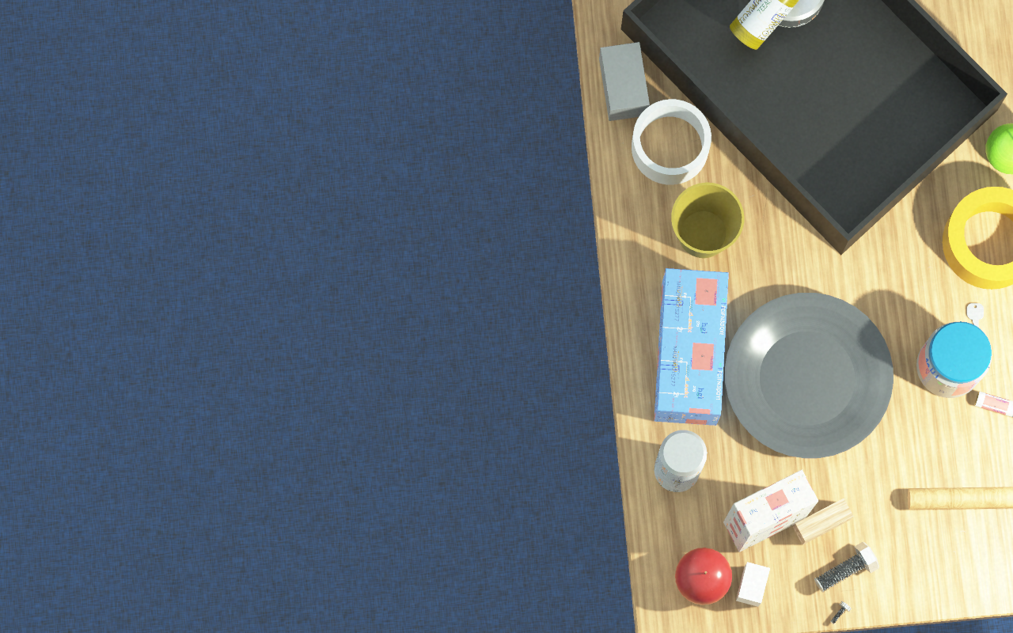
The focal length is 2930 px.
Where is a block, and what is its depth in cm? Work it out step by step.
Pixel: (624, 81)
Edges: (618, 45), (630, 117)
Span in the image = sqrt((630 - 618)**2 + (117 - 45)**2) = 73 px
Actual span ~ 8.6 cm
Depth = focal length * actual span / span in the image = 2930 * 8.6 / 73 = 345.2 cm
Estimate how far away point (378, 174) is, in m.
4.275
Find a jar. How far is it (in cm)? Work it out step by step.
Pixel: (954, 359)
Edges: (927, 339), (981, 379)
Span in the image = sqrt((981 - 927)**2 + (379 - 339)**2) = 67 px
Actual span ~ 7.5 cm
Depth = focal length * actual span / span in the image = 2930 * 7.5 / 67 = 328.0 cm
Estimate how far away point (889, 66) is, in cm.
350.4
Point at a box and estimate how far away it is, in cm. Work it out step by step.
Pixel: (691, 346)
Edges: (687, 423), (696, 271)
Span in the image = sqrt((696 - 687)**2 + (423 - 271)**2) = 152 px
Actual span ~ 17.5 cm
Depth = focal length * actual span / span in the image = 2930 * 17.5 / 152 = 337.3 cm
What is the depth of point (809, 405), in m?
3.421
